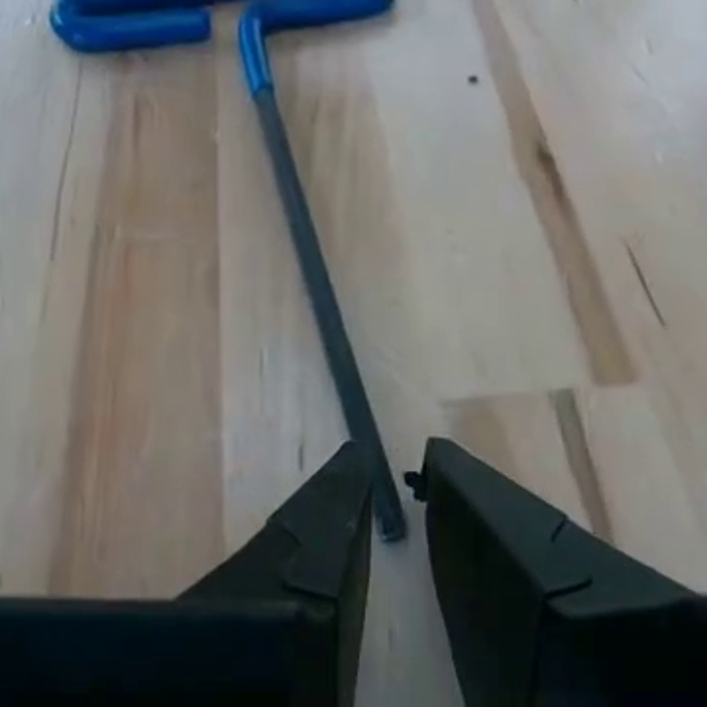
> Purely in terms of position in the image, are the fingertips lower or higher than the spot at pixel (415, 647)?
The fingertips are higher in the image.
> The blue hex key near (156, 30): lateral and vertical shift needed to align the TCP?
Approximately 65 mm left and 82 mm up.
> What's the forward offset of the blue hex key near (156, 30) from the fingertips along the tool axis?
The blue hex key near (156, 30): 105 mm.
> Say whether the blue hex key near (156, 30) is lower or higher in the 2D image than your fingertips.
The blue hex key near (156, 30) is higher in the 2D image.
